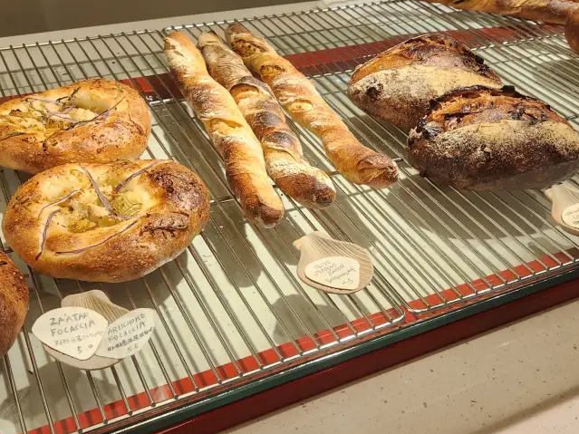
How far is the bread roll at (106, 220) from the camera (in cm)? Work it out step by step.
Endpoints: (1, 225), (209, 218)
Real size ~ 16.8 cm
Size in pixels = sqrt((209 - 1)**2 + (225 - 218)**2) = 208 px
Focal length ~ 720 px
Depth = focal length * real size / size in pixels = 720 * 16.8 / 208 = 58.2 cm
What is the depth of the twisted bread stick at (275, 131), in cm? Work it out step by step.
Endpoints: (204, 32), (320, 207)
Real size ~ 22.2 cm
Size in pixels = sqrt((320 - 204)**2 + (207 - 32)**2) = 210 px
Depth = focal length * real size / size in pixels = 720 * 22.2 / 210 = 76.1 cm
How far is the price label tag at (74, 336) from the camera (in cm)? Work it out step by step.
Endpoints: (38, 318), (99, 345)
Real size ~ 4.4 cm
Size in pixels = sqrt((99 - 38)**2 + (345 - 318)**2) = 67 px
Depth = focal length * real size / size in pixels = 720 * 4.4 / 67 = 47.3 cm
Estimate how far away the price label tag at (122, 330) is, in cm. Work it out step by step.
Endpoints: (141, 308), (117, 359)
Real size ~ 3.8 cm
Size in pixels = sqrt((141 - 117)**2 + (359 - 308)**2) = 56 px
Depth = focal length * real size / size in pixels = 720 * 3.8 / 56 = 48.9 cm
